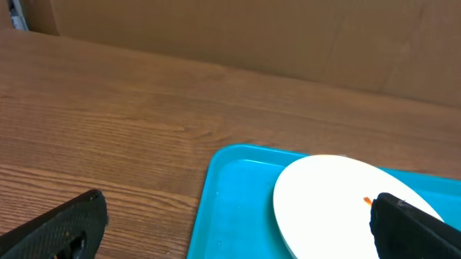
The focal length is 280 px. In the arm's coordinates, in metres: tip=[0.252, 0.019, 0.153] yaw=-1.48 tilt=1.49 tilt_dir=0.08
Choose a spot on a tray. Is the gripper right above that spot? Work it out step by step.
Tray: at (235, 230)
Spot straight below the gripper: below the picture
Offset right in the picture ≈ 0.025 m
Offset up in the picture ≈ 0.104 m
Picture right, in the arm's axes = (cos(yaw), sin(yaw)) = (cos(-1.48), sin(-1.48)) = (0.091, -0.996)
Picture up, in the arm's axes = (-sin(yaw), cos(yaw)) = (0.996, 0.091)
Move = offset right × picture right + offset up × picture up = 0.025 × (0.091, -0.996) + 0.104 × (0.996, 0.091) = (0.106, -0.015) m
New position = tip + move = (0.252, 0.019) + (0.106, -0.015) = (0.358, 0.004) m
Length of the move = √(0.106² + (-0.015)²) = 0.107 m
Lined up (within 0.02 m)? 0.107 ≥ 0.02, so no
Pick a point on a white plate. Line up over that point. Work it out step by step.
White plate: at (325, 183)
Spot straight below the gripper: below the picture
Offset right in the picture ≈ 0.136 m
Offset up in the picture ≈ 0.179 m
Picture right, in the arm's axes = (cos(yaw), sin(yaw)) = (cos(-1.48), sin(-1.48)) = (0.091, -0.996)
Picture up, in the arm's axes = (-sin(yaw), cos(yaw)) = (0.996, 0.091)
Move = offset right × picture right + offset up × picture up = 0.136 × (0.091, -0.996) + 0.179 × (0.996, 0.091) = (0.191, -0.119) m
New position = tip + move = (0.252, 0.019) + (0.191, -0.119) = (0.443, -0.100) m
Length of the move = √(0.191² + (-0.119)²) = 0.225 m
Lined up to begin with (within 0.02 m)? 0.225 ≥ 0.02, so no
